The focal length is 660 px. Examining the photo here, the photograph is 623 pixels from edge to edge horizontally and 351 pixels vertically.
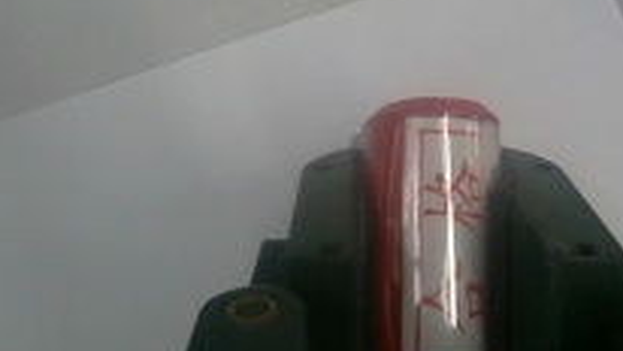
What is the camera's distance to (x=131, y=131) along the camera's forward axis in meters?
0.136

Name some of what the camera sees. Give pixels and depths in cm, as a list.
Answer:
- red stamp (452, 261): 8.8 cm

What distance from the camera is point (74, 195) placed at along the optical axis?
0.134 meters

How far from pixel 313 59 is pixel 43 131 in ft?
0.184

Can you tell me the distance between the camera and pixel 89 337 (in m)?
0.130

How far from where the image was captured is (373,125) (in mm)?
99

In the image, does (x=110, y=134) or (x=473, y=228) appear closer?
(x=473, y=228)

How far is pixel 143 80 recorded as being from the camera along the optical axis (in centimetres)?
13.8

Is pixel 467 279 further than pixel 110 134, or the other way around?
pixel 110 134

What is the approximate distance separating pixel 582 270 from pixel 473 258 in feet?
0.063

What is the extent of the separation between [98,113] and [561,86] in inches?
3.77

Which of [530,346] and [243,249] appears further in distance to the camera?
[243,249]

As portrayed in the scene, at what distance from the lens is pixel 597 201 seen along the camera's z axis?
0.131m

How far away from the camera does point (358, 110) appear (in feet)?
0.444

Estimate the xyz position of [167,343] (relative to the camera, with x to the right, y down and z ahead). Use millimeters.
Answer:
(-27, 32, 130)

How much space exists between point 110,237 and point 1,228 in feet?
0.069

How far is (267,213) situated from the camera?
13.3 centimetres

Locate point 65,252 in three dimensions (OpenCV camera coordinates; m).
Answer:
(-0.048, 0.015, 0.133)
